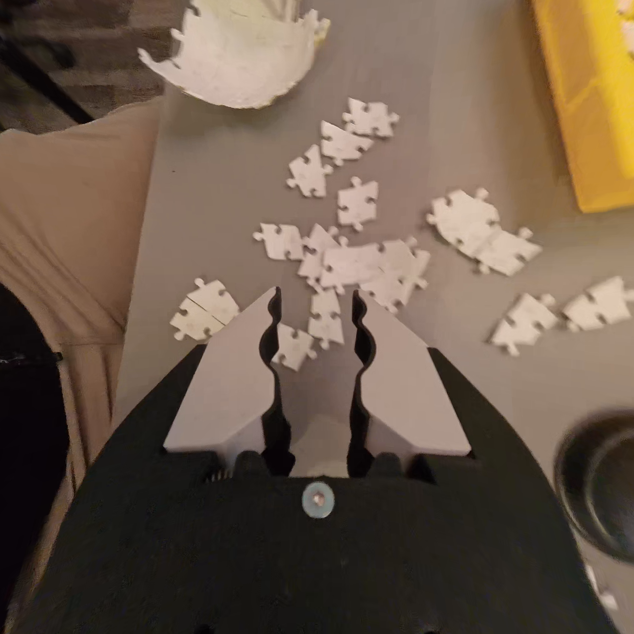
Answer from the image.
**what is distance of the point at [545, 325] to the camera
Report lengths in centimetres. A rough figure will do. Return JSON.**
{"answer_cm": 17}

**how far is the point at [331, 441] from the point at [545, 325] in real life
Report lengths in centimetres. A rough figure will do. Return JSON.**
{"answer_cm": 16}

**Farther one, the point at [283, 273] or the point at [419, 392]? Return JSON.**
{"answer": "point at [283, 273]"}

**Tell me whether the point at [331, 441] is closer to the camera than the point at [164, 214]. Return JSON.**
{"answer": true}

